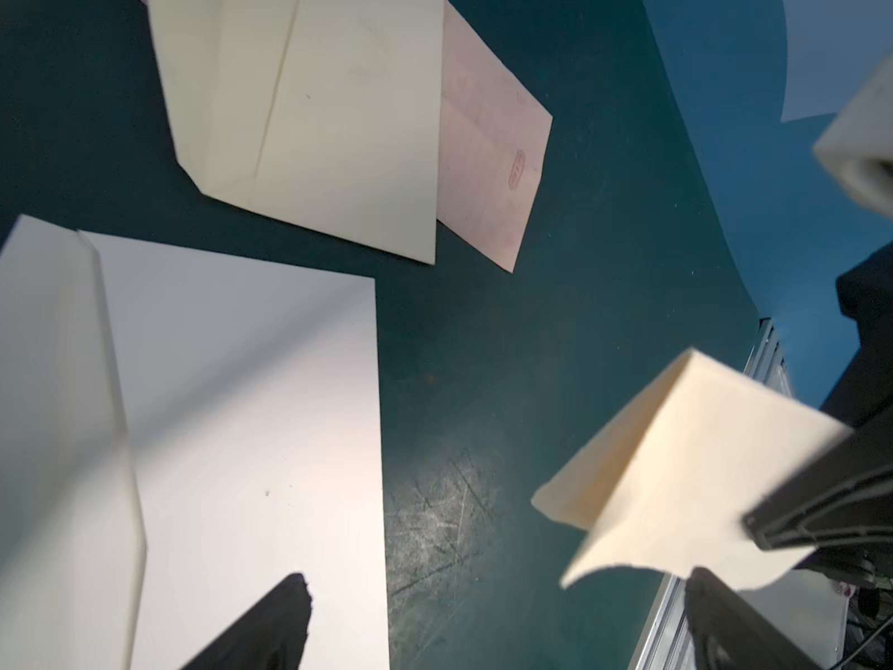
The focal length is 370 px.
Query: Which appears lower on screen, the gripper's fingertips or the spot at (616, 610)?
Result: The spot at (616, 610).
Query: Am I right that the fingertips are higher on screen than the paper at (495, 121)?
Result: No.
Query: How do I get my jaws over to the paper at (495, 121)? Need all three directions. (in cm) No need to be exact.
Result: Left 0 cm; up 11 cm; forward 24 cm.
